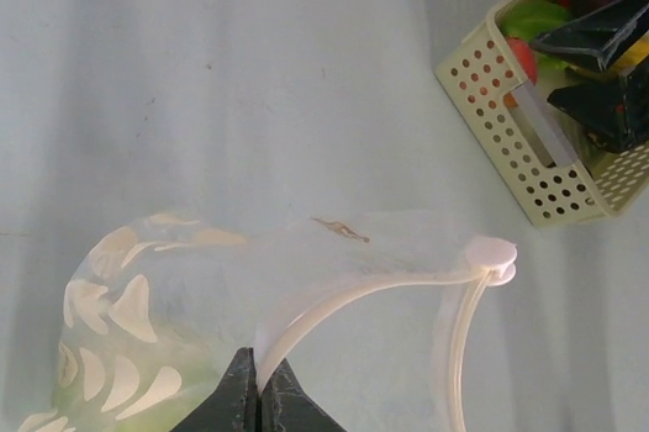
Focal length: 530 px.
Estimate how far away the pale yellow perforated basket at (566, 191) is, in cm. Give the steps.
Physical size ≈ 20.8 cm
Opposite edges: (465, 39), (638, 194)
Apparent size = √((638 - 465)² + (194 - 39)²) = 232 px
Depth = focal length × physical size / apparent size = 530 × 20.8 / 232 = 47.5 cm
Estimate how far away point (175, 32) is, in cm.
41.2
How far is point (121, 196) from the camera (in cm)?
37.8
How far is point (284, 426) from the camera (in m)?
0.09
